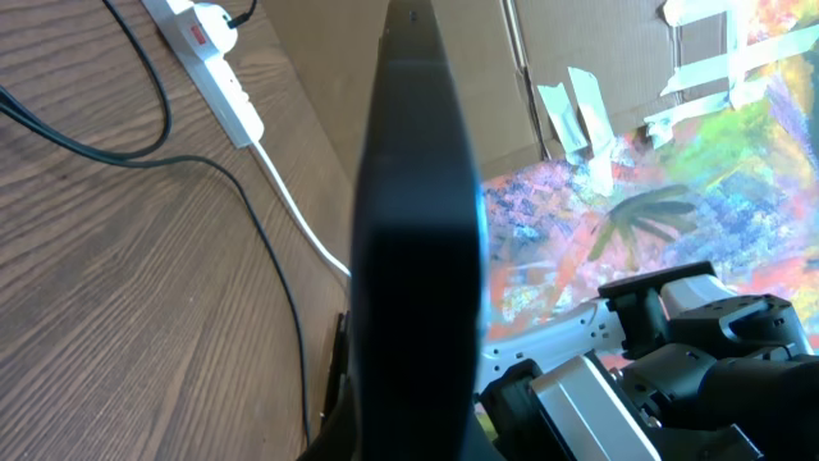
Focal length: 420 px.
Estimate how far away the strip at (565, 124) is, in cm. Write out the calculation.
Actual span ~ 15.4 cm
Edge pixels: (550, 87), (576, 149)
Span in the image = sqrt((576 - 550)**2 + (149 - 87)**2) = 67 px
Distance from the camera = focal length * actual span / span in the image = 420 * 15.4 / 67 = 96.5 cm
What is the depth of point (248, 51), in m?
0.65
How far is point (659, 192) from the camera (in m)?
1.01
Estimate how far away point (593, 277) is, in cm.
113.3
